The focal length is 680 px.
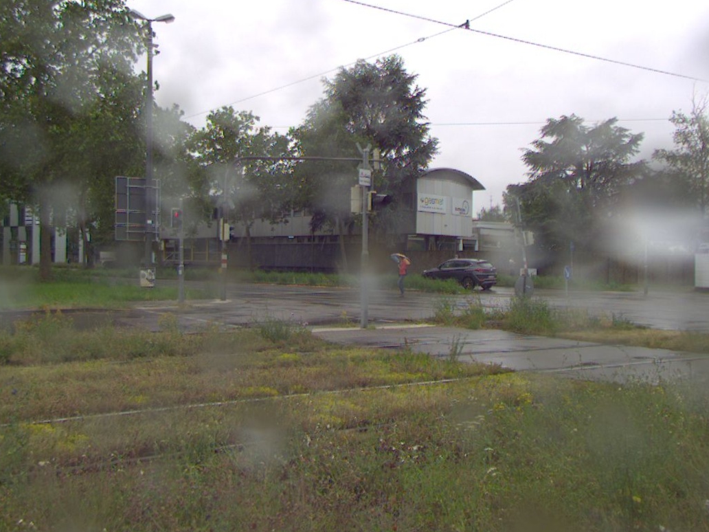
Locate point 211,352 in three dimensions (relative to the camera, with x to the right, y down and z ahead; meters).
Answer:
(-2.05, 1.20, 9.55)

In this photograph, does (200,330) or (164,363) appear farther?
(200,330)

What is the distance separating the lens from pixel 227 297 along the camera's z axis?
23.1 m

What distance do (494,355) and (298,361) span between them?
295cm

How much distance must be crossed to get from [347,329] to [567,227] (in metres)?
43.5

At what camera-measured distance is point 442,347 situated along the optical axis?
10.1 m

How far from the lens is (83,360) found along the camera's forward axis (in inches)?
338

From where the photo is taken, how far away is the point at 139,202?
92.7 ft

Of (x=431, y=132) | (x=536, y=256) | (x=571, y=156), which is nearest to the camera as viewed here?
(x=536, y=256)

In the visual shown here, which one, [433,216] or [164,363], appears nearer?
[164,363]

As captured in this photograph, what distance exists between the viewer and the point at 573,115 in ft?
264

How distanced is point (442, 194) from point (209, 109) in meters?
22.1

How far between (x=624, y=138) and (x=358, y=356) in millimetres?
5032

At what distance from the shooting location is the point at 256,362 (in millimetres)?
8796

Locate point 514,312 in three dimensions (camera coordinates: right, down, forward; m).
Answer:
(3.48, 0.98, 15.47)

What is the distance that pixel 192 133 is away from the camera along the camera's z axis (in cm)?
5542

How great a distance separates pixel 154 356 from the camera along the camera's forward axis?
356 inches

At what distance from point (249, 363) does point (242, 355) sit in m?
0.99

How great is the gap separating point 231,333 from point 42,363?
3.31 m

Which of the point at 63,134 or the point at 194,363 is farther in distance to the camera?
the point at 63,134

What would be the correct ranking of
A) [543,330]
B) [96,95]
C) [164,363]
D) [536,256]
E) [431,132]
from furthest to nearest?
[431,132]
[536,256]
[96,95]
[543,330]
[164,363]

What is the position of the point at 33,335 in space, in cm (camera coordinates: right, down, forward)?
(-473, 98, 954)

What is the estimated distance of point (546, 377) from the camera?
821 centimetres
